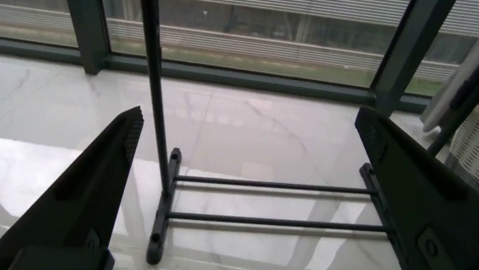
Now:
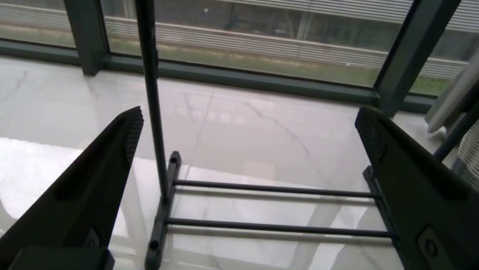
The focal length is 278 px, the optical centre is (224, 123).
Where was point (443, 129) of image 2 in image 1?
[438, 128]
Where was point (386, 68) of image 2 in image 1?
[382, 70]
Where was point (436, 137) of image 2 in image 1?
[431, 136]
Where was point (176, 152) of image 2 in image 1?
[177, 149]
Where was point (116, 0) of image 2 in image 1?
[117, 2]
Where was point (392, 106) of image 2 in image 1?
[388, 105]
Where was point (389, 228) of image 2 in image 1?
[384, 223]
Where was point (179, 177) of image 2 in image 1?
[180, 173]
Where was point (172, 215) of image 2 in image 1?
[173, 210]
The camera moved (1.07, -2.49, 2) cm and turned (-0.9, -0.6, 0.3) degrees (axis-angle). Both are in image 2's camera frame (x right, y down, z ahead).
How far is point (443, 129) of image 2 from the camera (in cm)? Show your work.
In image 1: (438, 128)
Lens distortion: small
With the camera's turn undone = (438, 128) rotated by (0.9, 0.6, -0.3) degrees = (443, 123)
Shift in y = 123 - 129 = -6 px, too small to triangulate
Depth by eye ≈ 124.0 cm
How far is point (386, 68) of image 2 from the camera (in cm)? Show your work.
In image 1: (382, 70)
Lens distortion: small
With the camera's turn undone = (382, 70) rotated by (0.9, 0.6, -0.3) degrees = (386, 64)
Shift in y = 64 - 68 = -4 px, too small to triangulate
Depth by eye ≈ 131.8 cm
